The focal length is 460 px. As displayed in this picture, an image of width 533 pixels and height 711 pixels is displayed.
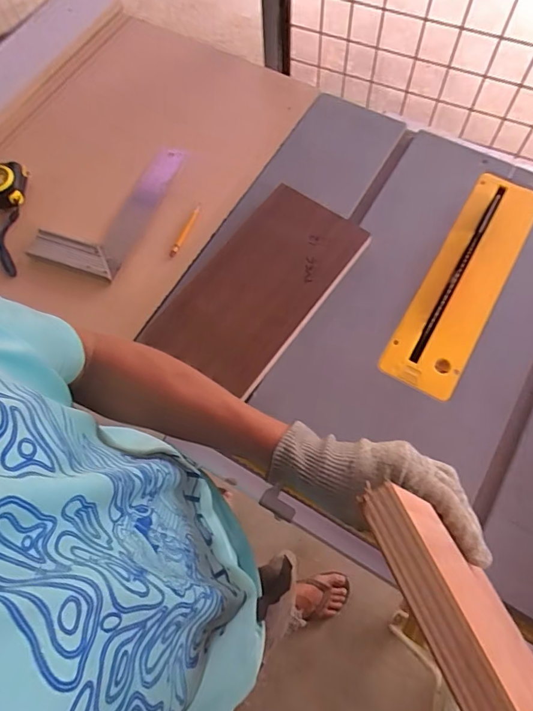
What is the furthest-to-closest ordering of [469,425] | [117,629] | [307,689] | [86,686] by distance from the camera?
[307,689] > [469,425] > [117,629] > [86,686]

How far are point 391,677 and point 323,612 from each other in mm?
222

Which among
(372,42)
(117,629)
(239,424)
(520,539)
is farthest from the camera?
(372,42)

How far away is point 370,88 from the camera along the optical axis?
832mm

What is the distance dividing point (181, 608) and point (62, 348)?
215 mm

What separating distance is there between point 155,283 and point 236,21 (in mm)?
2245

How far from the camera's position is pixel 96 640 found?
9.05 inches

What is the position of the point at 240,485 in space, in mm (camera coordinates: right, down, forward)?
(-31, 153, 542)

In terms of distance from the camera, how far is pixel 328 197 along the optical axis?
2.178 ft

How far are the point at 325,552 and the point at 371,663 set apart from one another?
0.284 m

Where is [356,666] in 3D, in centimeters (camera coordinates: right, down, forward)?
(23.1, 80.0, 118.4)

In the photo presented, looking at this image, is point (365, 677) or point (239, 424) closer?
point (239, 424)

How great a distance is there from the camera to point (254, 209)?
0.645 metres

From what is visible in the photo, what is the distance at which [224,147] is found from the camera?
84.3cm

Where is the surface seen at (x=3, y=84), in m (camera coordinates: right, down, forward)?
(-0.528, -0.545, 0.924)

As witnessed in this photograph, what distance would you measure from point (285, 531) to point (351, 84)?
3.598 feet

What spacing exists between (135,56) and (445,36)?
0.545m

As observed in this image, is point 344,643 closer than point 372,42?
No

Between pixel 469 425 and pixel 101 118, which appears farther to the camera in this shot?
pixel 101 118

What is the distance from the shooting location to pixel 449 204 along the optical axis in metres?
0.653

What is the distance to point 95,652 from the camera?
22.6 cm

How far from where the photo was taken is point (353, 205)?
25.84 inches

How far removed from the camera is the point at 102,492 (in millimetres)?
285
